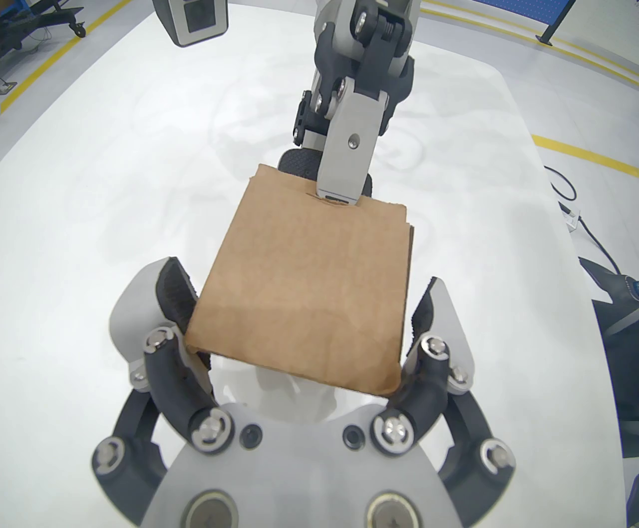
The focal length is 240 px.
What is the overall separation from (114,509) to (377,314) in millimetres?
174

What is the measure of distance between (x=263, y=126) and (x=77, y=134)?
0.189 m

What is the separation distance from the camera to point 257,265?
0.097 m

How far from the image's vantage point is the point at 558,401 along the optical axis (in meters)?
0.166

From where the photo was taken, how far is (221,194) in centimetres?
20.9

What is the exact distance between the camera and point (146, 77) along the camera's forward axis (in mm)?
270

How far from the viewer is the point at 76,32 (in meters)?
1.442

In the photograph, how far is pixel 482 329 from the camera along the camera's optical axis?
18.4cm

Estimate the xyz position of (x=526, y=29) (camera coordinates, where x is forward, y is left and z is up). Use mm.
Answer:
(1962, -2121, 2286)

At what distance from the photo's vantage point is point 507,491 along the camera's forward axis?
0.138m

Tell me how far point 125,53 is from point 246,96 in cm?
19.4

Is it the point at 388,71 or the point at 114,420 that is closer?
the point at 388,71

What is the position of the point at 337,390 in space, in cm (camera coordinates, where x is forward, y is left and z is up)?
(15.4, -2.1, -8.0)

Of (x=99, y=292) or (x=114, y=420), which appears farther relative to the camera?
(x=99, y=292)

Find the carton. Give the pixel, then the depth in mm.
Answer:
(309,279), 96 mm

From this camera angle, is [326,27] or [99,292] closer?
[326,27]

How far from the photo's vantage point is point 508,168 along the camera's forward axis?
27.1 centimetres

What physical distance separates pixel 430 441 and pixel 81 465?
8.23 inches
